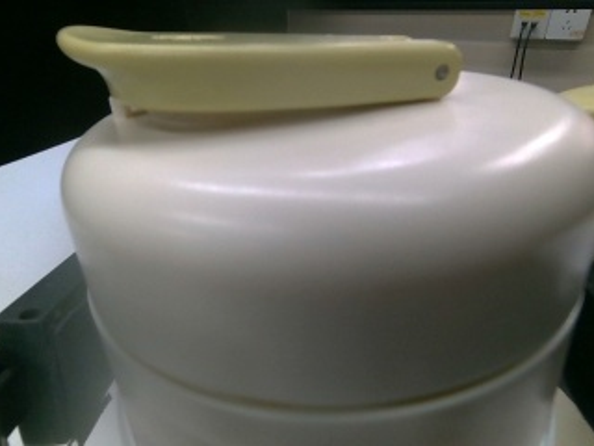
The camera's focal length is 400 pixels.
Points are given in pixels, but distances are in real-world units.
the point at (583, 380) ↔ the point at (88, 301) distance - 8.9 centimetres
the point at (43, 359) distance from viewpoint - 5.9 centimetres
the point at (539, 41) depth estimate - 114.2 centimetres
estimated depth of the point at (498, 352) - 5.4 centimetres
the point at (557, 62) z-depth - 114.4 centimetres
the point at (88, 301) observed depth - 6.7 centimetres
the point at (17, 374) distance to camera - 5.9 centimetres
